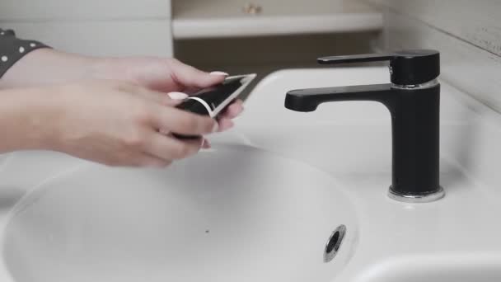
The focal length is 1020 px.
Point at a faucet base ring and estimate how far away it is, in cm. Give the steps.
Pixel: (417, 197)
Opposite edges: (388, 196), (444, 195)
Apparent size = √((444 − 388)² + (196 − 195)²) = 56 px
Real size ≈ 5.0 cm
Distance from the camera = focal length × real size ÷ apparent size = 1020 × 5.0 ÷ 56 = 91.1 cm
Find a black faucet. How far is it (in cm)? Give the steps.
Pixel: (404, 113)
Opposite edges: (354, 55), (443, 194)
Apparent size = √((443 − 354)² + (194 − 55)²) = 165 px
Real size ≈ 14.4 cm
Distance from the camera = focal length × real size ÷ apparent size = 1020 × 14.4 ÷ 165 = 89.0 cm
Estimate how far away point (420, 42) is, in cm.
118.1
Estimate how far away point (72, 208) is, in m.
1.02
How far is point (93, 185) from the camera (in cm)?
105.0
